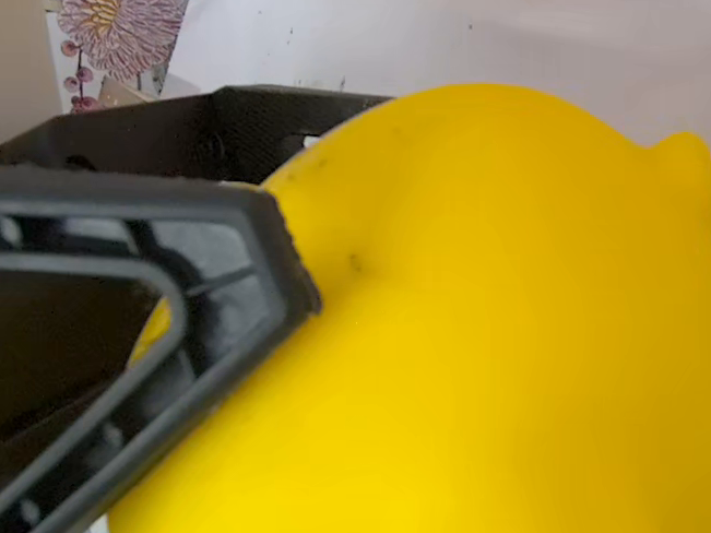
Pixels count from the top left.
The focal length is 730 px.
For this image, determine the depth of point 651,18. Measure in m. Somewhere near 0.178 metres.
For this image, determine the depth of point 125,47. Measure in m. Somewhere near 0.616 metres.
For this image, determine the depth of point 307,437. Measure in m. Somewhere near 0.090 metres.
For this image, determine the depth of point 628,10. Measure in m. Somewhere near 0.186 metres.
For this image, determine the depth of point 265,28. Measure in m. Somewhere near 0.409 metres.
